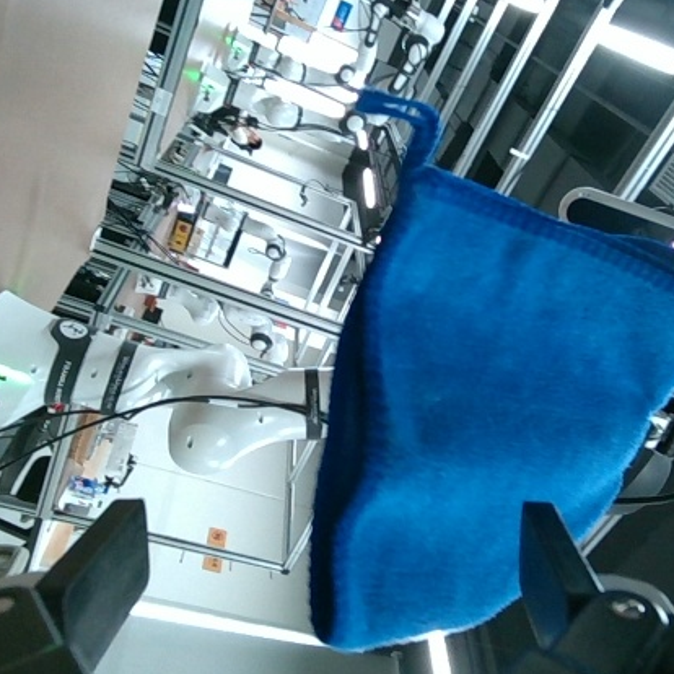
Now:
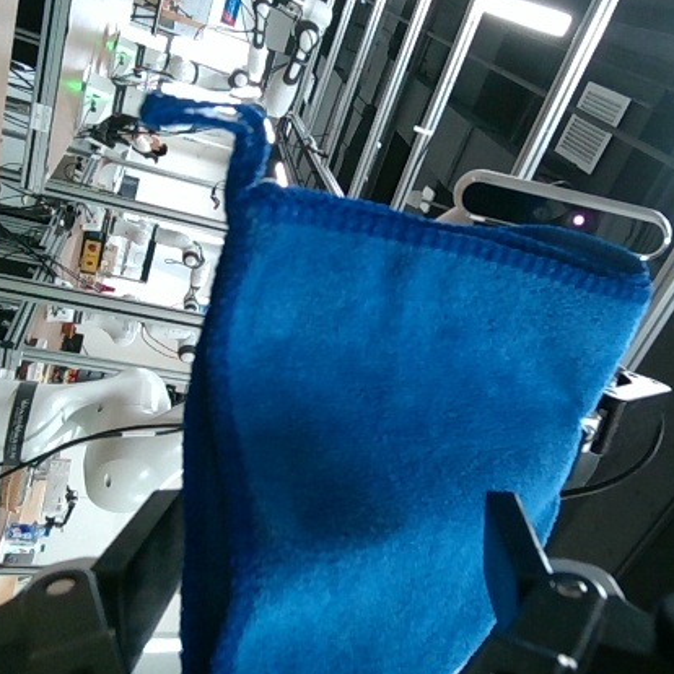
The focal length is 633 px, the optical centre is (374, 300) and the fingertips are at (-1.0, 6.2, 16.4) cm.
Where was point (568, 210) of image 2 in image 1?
[668, 234]
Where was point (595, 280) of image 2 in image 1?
out of view
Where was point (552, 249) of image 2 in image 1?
[648, 256]
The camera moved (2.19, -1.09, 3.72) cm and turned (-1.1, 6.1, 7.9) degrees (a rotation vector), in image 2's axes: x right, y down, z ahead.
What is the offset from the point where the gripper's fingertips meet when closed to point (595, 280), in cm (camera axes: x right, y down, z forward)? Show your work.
Same point in image 1: out of view, so can't triangulate
Depth by eye ≈ 16.8 cm
Right of the camera = (x - centre x) · depth / focal length = (595 - 374) · 16.8 / 633 = 5.9 cm
Down from the camera = (y - centre y) · depth / focal length = (280 - 300) · 16.8 / 633 = -0.5 cm
Offset = (right, down, depth) - fingertips = (5.9, -0.5, 16.8) - (-1.0, 6.2, 16.4) = (6.9, -6.7, 0.4) cm
Between the fingers? no
